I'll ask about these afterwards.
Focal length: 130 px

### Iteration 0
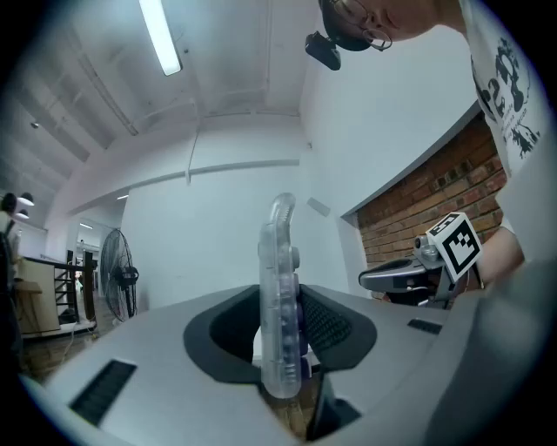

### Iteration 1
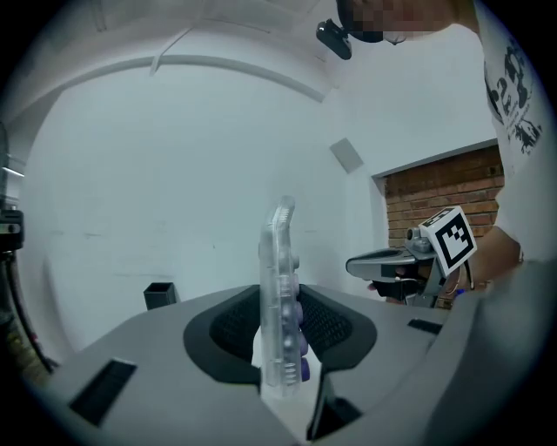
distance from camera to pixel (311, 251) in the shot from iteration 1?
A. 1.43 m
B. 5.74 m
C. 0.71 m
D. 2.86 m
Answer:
C. 0.71 m
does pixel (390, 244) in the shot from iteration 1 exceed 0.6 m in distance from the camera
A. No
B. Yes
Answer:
B. Yes
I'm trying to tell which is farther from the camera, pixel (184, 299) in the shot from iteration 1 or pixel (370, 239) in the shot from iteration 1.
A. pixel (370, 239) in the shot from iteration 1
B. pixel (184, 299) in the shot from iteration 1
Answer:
A. pixel (370, 239) in the shot from iteration 1
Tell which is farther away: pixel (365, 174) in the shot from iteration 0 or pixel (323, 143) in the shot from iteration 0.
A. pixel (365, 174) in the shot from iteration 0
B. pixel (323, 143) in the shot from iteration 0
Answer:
B. pixel (323, 143) in the shot from iteration 0
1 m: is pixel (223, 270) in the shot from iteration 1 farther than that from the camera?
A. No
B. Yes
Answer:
A. No
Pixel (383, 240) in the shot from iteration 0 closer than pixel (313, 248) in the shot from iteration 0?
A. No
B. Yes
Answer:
B. Yes
